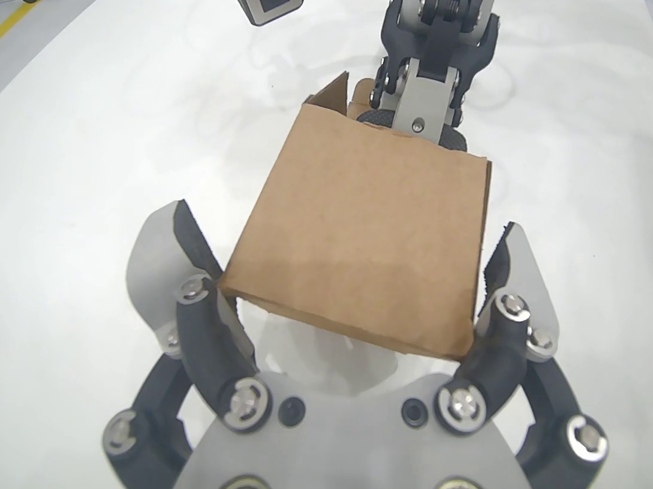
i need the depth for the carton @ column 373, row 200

~0.106 meters

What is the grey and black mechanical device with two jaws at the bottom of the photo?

A robotic gripper

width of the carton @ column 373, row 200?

~0.083 meters

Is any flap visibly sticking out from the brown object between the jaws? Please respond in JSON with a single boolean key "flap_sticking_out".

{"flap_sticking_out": true}

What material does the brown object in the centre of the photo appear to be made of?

Cardboard

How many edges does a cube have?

A cube has twelve edges.

